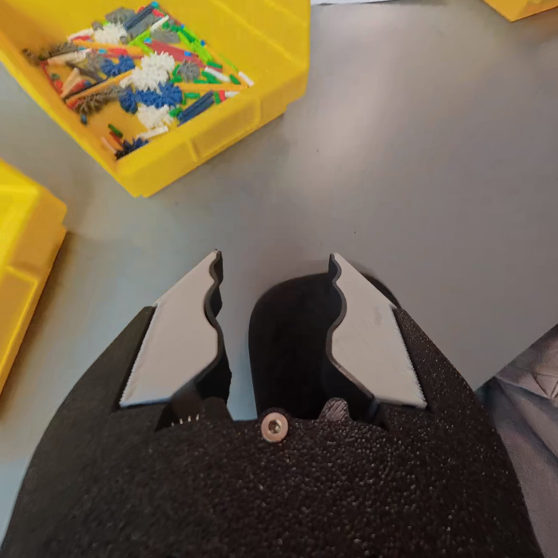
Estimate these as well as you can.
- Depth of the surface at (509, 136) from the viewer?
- Depth: 26.8 centimeters.
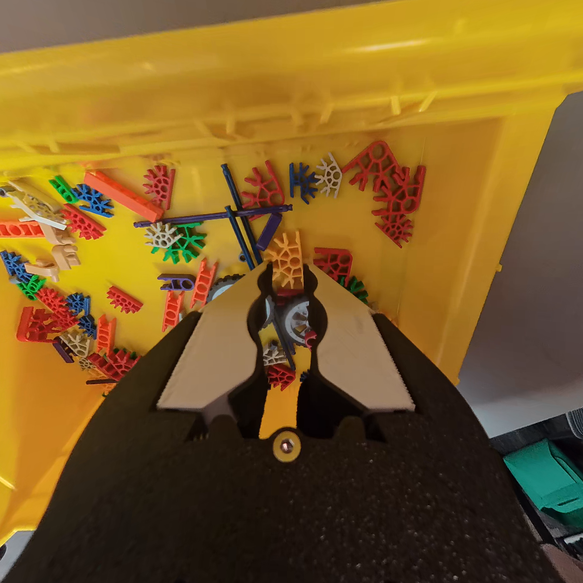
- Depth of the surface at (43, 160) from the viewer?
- Depth: 8.4 centimeters.
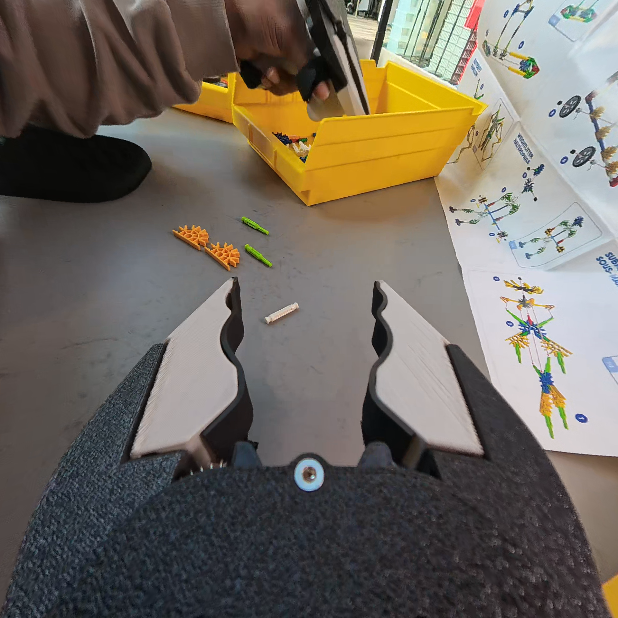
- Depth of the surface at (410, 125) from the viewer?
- Depth: 30.9 centimeters.
